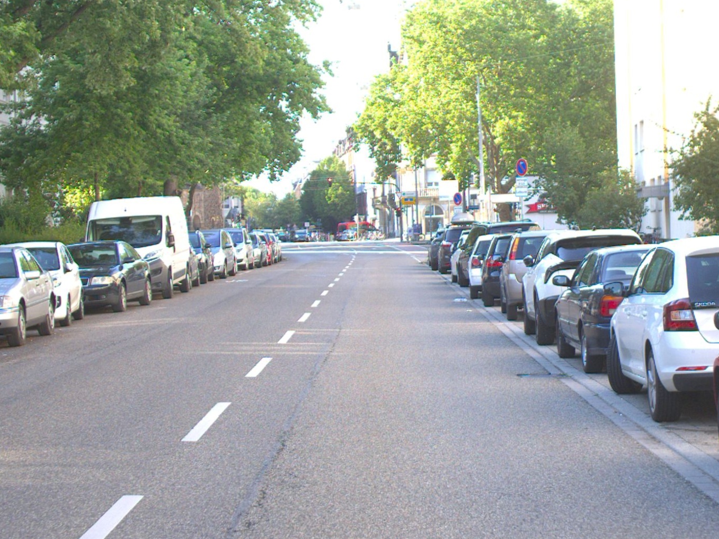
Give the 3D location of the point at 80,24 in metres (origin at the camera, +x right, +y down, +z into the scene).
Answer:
(-7.11, -6.22, 46.49)

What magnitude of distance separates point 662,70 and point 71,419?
6493cm

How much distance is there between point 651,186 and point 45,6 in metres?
34.0

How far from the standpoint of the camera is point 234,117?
75.8 metres

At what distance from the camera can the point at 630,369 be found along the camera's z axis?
55.6 ft

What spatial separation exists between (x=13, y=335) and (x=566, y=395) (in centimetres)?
1033

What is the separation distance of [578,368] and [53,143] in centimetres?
4511

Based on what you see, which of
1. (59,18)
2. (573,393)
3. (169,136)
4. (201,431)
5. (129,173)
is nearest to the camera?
(201,431)

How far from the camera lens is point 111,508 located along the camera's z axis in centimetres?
1061

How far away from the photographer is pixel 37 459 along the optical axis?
42.7ft

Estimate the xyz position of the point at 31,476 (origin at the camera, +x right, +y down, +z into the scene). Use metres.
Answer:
(-2.16, 1.36, 12.07)

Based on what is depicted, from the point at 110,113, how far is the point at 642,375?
46.9m

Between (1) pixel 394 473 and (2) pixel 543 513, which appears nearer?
(2) pixel 543 513

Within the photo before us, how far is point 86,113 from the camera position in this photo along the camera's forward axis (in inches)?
2424

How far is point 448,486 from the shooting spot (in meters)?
11.4

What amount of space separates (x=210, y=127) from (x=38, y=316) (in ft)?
166

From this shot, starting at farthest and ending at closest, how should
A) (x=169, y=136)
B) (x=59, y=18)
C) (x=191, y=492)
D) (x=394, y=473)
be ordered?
(x=169, y=136) → (x=59, y=18) → (x=394, y=473) → (x=191, y=492)

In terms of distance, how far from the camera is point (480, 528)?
9.82 meters

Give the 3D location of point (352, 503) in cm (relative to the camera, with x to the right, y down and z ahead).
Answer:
(-4, 137, 1070)

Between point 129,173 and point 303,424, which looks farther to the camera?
point 129,173

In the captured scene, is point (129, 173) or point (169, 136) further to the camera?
point (129, 173)

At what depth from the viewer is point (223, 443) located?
13848mm

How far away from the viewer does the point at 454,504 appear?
1065 centimetres
